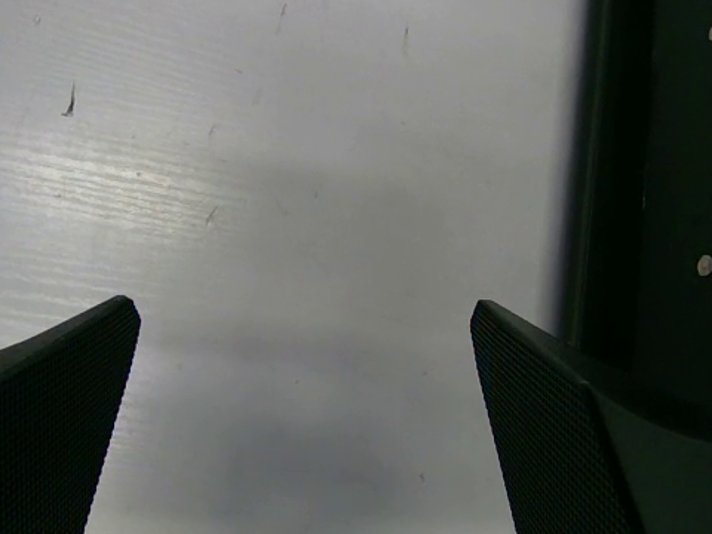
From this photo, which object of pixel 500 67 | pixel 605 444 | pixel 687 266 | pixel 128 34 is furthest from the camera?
pixel 500 67

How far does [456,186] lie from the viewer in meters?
0.300

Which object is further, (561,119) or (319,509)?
(561,119)

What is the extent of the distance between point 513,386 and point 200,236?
18.1cm

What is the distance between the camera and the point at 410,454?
0.291m

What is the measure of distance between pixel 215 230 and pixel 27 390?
177mm

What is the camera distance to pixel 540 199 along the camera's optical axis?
1.028 ft

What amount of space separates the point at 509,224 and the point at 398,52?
10.6 cm

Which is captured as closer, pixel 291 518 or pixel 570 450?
pixel 570 450

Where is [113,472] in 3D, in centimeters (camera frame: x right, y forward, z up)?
(-10.7, 25.3, -9.0)

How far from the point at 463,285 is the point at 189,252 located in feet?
0.450

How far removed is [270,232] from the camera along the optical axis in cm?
27.3

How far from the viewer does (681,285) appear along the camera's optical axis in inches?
9.31

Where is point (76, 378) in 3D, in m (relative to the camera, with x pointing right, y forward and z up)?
(-0.055, 0.112, -0.022)

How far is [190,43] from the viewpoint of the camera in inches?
10.38

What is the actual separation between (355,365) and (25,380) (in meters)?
0.200

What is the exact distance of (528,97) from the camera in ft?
1.025

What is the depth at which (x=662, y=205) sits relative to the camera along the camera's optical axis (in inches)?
9.85

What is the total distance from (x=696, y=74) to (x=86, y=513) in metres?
0.266

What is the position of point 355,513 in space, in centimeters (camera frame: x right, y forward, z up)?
(-0.1, 28.3, -11.8)

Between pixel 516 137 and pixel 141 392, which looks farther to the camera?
pixel 516 137

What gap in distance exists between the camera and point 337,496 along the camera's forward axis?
281 millimetres

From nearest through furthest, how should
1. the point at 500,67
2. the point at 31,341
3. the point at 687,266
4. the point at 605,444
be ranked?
the point at 605,444 → the point at 31,341 → the point at 687,266 → the point at 500,67
